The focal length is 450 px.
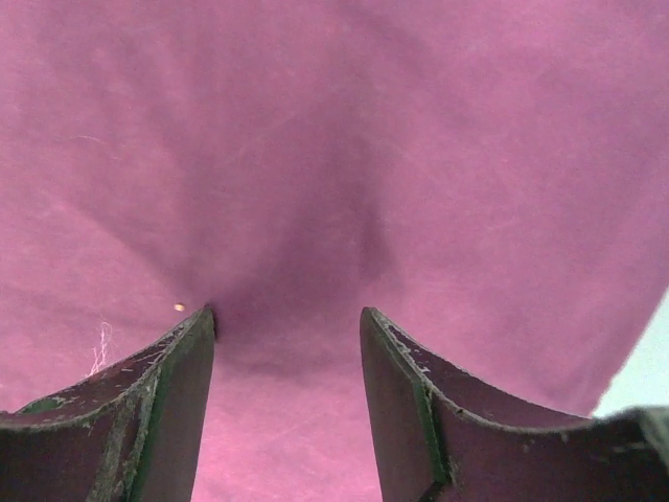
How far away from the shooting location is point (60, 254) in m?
0.126

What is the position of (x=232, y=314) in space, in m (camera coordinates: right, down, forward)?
(-0.035, 0.021, 0.148)

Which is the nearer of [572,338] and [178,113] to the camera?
[178,113]

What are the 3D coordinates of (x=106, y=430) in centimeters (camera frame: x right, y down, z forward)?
(-3.2, 2.5, 5.9)

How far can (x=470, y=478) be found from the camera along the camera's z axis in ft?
0.192

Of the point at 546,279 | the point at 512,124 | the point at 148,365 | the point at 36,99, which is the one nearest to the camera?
the point at 148,365

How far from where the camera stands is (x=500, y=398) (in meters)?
0.080

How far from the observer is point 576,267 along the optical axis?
0.185 m

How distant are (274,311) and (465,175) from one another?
8.1cm

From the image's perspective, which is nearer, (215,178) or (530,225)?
(215,178)

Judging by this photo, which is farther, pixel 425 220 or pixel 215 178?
pixel 425 220

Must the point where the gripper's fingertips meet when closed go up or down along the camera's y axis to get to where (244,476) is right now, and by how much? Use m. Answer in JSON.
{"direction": "down", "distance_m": 0.064}

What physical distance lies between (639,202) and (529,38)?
83 mm

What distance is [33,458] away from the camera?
4.3cm

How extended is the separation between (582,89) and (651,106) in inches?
1.25

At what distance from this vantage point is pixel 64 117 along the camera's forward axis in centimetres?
11.7

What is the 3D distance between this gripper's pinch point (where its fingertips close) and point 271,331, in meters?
0.009

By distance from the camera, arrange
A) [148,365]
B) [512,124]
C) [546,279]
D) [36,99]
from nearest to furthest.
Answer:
1. [148,365]
2. [36,99]
3. [512,124]
4. [546,279]

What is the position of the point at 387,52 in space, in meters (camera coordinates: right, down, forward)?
(0.016, -0.060, 0.139)

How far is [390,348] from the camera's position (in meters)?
0.107

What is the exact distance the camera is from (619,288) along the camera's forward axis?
0.644 ft

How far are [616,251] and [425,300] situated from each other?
0.084 meters

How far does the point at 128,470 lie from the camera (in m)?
0.068

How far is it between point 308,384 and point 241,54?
0.113 meters

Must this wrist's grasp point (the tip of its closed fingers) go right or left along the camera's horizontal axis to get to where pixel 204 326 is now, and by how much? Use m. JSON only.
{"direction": "left", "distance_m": 0.020}

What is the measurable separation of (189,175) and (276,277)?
0.043 metres

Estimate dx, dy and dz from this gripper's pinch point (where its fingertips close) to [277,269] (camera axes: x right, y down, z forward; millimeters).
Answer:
(-2, -17, 1)
